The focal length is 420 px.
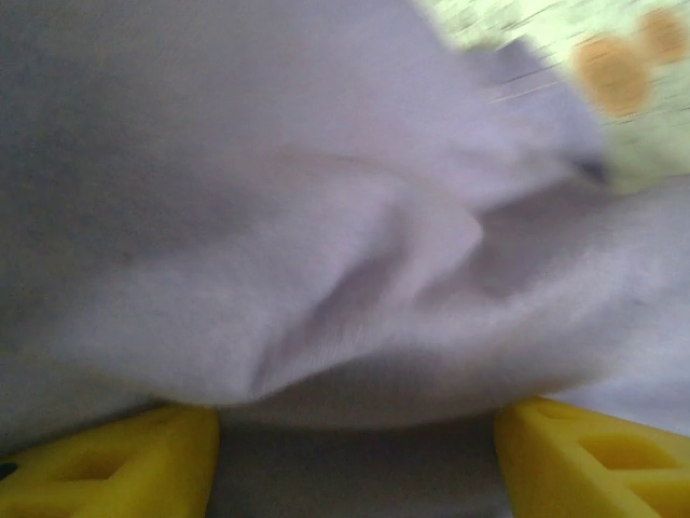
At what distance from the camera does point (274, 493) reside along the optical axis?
90 millimetres

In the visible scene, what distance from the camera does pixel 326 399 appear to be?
92mm

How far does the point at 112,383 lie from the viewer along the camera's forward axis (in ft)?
0.254

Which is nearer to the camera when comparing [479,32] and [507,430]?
[507,430]

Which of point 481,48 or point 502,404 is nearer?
point 502,404

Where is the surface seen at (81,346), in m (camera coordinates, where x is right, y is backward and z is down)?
(-0.048, -0.074, 0.016)

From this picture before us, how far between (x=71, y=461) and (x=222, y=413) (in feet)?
0.097

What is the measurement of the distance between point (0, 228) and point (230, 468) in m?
0.066

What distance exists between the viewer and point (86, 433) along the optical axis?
7.4 cm

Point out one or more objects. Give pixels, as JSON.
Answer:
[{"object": "shirt", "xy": [323, 216]}]

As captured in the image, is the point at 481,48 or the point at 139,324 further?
the point at 481,48

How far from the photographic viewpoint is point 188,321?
79 millimetres

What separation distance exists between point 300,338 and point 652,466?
6.4cm

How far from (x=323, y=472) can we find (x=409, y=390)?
0.026 meters

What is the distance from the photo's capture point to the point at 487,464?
9.9 cm

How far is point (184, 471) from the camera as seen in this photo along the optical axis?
77 millimetres

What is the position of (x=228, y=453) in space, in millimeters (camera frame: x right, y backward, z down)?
(-27, -92, 43)

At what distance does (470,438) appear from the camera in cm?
10.2
